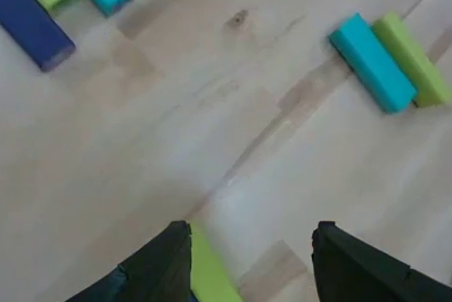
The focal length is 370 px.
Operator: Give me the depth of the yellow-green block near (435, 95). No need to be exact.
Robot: About 11 inches.
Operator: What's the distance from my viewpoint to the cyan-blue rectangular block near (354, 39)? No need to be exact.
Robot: About 10 inches.
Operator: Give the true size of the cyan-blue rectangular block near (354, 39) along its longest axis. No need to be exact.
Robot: About 3 inches.
